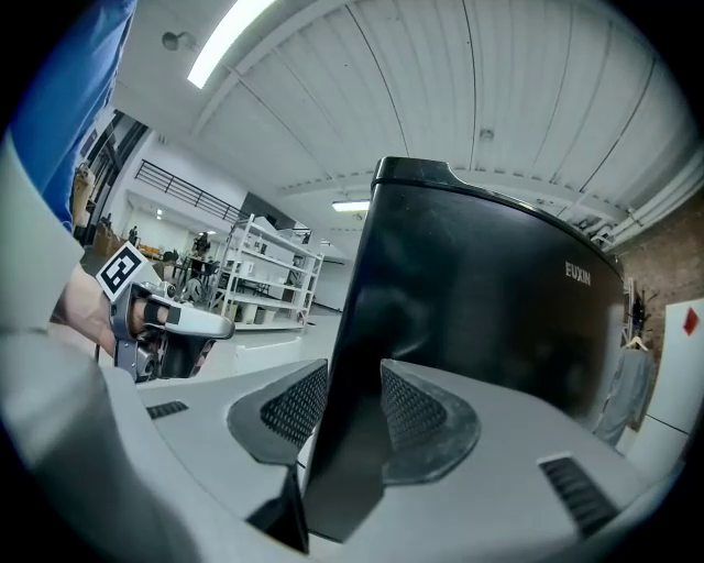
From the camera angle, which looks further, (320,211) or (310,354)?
(320,211)

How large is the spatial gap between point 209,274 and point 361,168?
427.7 cm

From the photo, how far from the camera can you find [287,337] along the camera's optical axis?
3.17 metres

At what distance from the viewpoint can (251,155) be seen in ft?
6.95

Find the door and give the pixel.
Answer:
(484, 286)

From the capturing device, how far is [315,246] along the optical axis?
4578 millimetres

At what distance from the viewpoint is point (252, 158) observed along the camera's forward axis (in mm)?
2201

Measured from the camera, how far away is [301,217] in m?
4.07

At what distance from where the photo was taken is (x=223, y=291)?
2.31m

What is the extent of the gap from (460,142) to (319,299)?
5.74m

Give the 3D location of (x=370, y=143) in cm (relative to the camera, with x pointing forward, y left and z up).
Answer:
(166.9, -17.4, 162.9)

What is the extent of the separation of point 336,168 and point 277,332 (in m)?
3.27

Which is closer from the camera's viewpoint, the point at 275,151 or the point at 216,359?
the point at 216,359

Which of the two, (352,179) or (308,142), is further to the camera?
(352,179)

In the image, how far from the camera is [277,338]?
2974 millimetres

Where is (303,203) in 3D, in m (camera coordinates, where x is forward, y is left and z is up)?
(3.511, 1.198, 1.715)

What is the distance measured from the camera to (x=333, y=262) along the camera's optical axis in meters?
5.91

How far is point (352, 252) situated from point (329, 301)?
195.1 cm
